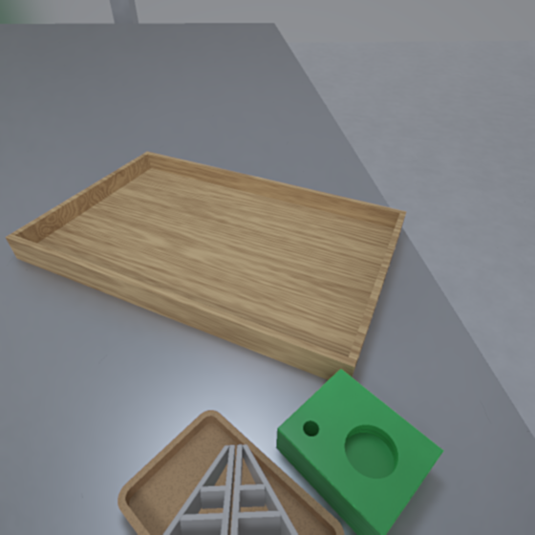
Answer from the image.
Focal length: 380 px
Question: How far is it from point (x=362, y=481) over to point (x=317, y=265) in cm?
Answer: 17.1

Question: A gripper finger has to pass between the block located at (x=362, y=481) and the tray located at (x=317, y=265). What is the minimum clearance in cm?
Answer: 0.4

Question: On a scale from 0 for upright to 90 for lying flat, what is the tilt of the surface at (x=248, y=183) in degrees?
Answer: 0

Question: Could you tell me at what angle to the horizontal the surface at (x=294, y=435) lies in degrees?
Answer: 1

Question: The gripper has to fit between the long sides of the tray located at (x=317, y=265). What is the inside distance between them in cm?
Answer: 17.1

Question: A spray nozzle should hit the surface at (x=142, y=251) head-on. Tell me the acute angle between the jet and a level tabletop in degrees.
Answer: 90

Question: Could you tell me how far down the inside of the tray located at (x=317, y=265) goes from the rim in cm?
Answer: 1.7

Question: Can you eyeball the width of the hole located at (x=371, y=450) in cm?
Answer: 2.5

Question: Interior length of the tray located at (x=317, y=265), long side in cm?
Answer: 27.9

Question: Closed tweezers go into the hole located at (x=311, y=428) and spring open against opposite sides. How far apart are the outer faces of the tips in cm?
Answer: 0.8

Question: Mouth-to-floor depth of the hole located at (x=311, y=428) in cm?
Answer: 1.6

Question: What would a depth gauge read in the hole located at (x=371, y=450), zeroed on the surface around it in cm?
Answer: 0.9

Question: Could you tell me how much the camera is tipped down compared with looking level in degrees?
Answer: 41

